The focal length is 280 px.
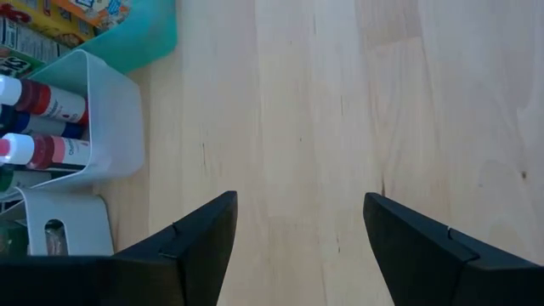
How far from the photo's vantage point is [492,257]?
5.9 cm

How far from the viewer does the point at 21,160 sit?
0.245 metres

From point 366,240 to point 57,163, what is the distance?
11.71 inches

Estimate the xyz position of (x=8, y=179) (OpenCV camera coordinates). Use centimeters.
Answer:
(-29.2, 2.7, 30.0)

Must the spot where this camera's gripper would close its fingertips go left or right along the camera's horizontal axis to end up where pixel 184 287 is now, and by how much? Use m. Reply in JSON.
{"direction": "left", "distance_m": 0.030}

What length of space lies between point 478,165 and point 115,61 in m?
0.358

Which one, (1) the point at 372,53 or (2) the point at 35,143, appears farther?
(2) the point at 35,143

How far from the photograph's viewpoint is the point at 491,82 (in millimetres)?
192

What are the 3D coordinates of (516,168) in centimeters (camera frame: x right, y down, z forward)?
(16.1, 0.9, 18.1)

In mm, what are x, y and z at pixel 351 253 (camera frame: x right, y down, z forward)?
(60, 76, 214)

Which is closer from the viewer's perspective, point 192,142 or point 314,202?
point 314,202

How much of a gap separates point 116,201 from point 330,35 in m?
0.295

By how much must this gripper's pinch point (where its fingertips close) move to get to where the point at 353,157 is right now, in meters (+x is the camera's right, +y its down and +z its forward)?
(0.054, -0.017, 0.113)

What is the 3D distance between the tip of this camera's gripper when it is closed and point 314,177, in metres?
0.126

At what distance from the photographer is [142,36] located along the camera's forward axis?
276 millimetres

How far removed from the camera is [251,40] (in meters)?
0.275

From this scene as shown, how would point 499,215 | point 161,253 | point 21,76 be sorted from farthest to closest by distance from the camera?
point 21,76, point 499,215, point 161,253

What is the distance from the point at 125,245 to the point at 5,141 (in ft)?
0.486

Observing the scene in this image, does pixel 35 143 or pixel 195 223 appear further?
pixel 35 143

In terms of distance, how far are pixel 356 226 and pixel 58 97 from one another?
33.7cm

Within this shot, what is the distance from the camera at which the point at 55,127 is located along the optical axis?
1.066ft

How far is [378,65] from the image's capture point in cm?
22.4

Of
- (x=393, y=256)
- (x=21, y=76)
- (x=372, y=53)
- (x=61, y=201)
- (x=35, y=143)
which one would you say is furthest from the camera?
(x=21, y=76)

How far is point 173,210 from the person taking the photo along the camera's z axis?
28.6 centimetres

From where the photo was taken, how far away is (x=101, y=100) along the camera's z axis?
0.882ft

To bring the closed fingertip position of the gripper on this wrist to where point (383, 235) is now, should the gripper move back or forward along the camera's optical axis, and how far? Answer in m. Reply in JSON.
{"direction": "back", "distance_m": 0.021}

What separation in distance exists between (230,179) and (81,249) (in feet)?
0.557
